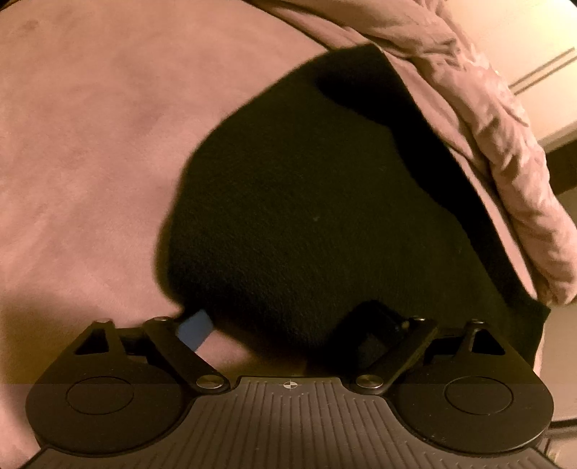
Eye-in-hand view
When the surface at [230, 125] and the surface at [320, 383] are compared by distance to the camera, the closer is the surface at [320, 383].
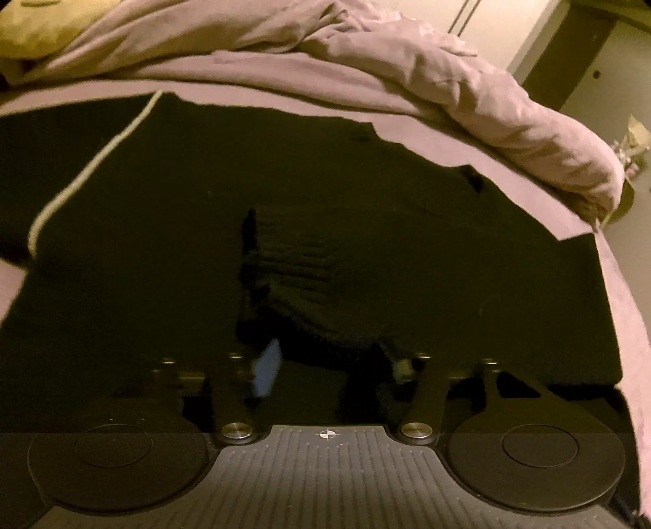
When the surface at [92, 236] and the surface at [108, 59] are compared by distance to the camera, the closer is the surface at [92, 236].
